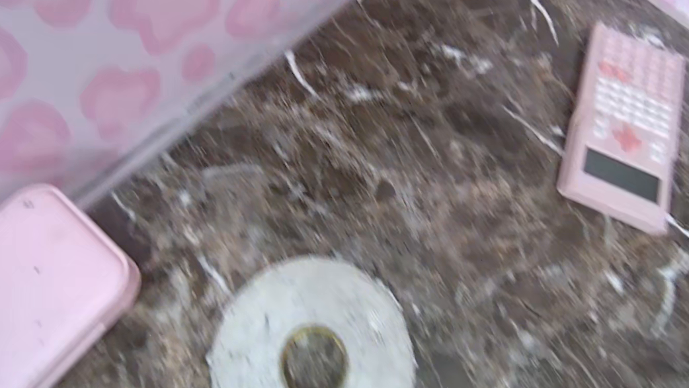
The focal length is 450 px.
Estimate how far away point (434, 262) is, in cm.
30.7
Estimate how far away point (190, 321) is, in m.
0.275
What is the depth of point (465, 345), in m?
0.287
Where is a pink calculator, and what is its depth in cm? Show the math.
Pixel: (625, 122)
Opposite edges: (572, 117), (678, 140)
Size in the image = sqrt((678 - 572)^2 + (140 - 117)^2) = 108 px
Real size ≈ 8.6 cm
Distance from the camera = focal length * real size / size in the image = 450 * 8.6 / 108 = 35.8 cm
